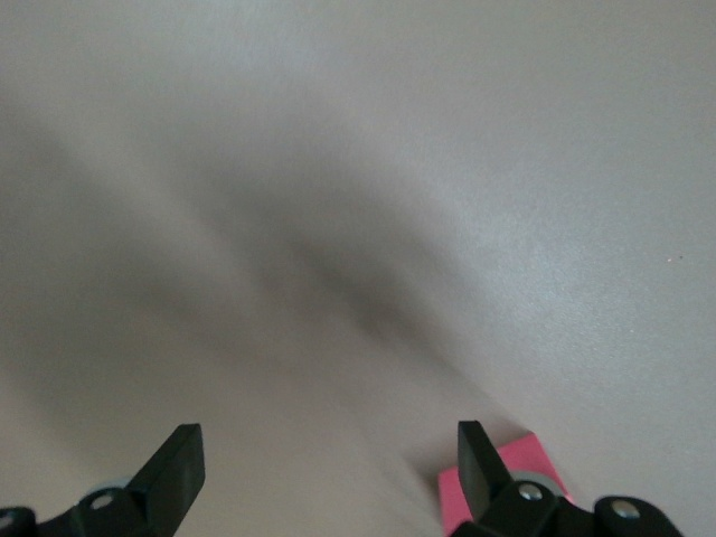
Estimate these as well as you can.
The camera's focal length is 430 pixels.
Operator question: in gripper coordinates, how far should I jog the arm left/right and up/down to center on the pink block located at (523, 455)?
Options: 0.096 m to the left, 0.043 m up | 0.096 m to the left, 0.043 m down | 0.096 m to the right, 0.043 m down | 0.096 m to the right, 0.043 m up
0.096 m to the right, 0.043 m down
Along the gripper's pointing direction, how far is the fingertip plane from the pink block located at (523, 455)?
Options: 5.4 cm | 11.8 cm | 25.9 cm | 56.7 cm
5.4 cm
